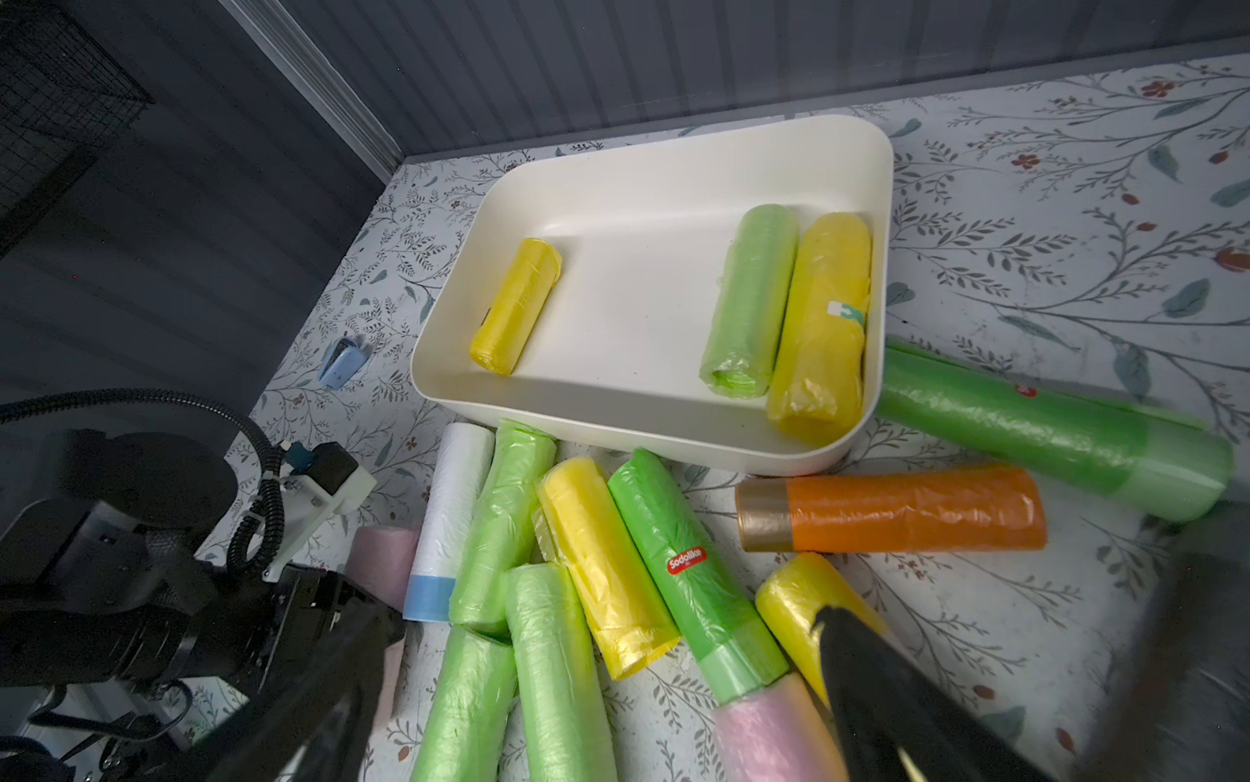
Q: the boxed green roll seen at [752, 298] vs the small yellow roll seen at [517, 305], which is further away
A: The small yellow roll is the more distant one.
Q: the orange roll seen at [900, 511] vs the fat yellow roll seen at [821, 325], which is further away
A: The fat yellow roll is the more distant one.
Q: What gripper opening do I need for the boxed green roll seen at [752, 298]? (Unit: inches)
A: Around 1.9 inches, I'd say.
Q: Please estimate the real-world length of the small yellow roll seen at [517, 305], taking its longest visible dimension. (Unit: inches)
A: Roughly 5.2 inches.
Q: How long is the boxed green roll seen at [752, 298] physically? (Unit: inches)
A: 5.8 inches or so.
